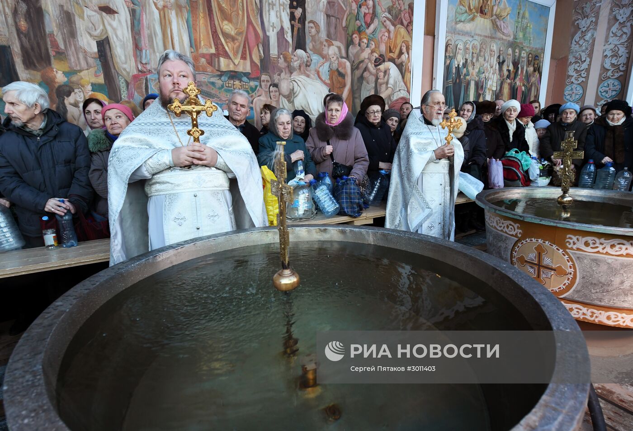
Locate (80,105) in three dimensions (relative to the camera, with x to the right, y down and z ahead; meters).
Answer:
(-2.92, -1.36, 4.23)

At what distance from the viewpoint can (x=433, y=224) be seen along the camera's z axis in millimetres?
3854

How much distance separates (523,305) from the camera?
949 mm

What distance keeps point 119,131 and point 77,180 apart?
58 cm

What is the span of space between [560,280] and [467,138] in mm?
3138

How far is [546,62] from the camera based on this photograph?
10258mm

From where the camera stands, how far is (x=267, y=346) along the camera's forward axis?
3.14ft

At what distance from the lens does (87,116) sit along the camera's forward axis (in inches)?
141

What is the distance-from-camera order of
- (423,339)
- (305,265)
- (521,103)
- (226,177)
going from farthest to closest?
(521,103)
(226,177)
(305,265)
(423,339)

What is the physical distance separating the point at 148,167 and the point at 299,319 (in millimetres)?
1579

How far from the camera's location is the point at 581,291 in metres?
2.31

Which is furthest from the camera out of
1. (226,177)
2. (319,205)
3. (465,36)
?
(465,36)

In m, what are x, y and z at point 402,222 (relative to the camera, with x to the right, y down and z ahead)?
(0.99, 0.08, 3.95)

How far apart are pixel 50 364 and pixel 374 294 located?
93 centimetres

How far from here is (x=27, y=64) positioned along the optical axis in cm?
385

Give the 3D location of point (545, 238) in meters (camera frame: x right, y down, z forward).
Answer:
(1.59, 0.16, 2.37)

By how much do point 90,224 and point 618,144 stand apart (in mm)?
7452

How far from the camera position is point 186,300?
1.17 metres

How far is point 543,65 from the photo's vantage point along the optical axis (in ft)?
33.4

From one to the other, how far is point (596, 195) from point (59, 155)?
4.61 metres

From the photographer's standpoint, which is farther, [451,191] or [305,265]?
[451,191]

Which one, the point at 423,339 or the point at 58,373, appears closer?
the point at 58,373

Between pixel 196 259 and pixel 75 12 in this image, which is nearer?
pixel 196 259
